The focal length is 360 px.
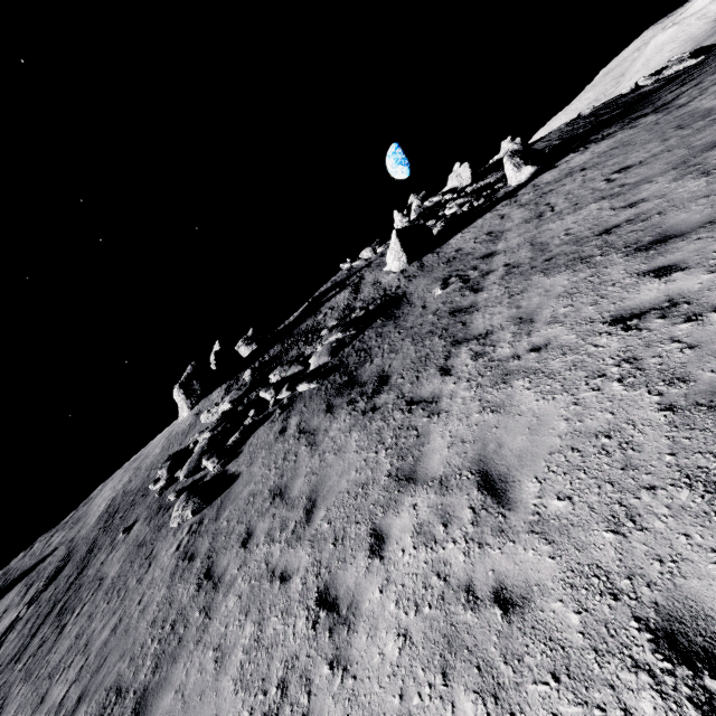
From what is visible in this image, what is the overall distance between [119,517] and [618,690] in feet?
58.4

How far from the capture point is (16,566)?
19062mm

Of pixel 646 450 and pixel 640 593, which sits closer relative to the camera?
pixel 640 593

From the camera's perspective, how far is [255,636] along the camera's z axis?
5422 mm

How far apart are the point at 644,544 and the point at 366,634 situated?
10.1ft

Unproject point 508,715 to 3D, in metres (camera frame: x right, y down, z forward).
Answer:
(1.10, 2.61, 2.62)

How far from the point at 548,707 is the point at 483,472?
2456 millimetres

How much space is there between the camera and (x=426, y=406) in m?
7.43

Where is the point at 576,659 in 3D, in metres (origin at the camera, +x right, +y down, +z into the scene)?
(1.57, 2.17, 2.57)

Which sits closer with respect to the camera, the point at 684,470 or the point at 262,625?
the point at 684,470

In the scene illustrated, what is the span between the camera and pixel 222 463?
1246cm

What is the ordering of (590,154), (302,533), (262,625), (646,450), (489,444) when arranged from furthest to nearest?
(590,154) > (302,533) > (262,625) > (489,444) > (646,450)

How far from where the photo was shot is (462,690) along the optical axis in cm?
296

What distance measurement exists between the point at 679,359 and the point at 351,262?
25.1 meters

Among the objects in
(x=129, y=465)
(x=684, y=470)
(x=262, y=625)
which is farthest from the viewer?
(x=129, y=465)

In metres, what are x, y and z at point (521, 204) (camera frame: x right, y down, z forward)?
(7.58, -7.11, 16.55)

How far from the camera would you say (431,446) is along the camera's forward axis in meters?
6.19

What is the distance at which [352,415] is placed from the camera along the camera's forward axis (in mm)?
9562

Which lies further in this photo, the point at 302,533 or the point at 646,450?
the point at 302,533

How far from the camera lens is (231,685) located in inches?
196

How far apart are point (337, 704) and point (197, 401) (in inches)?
794

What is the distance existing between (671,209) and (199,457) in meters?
15.5

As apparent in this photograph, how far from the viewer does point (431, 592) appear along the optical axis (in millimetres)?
3924
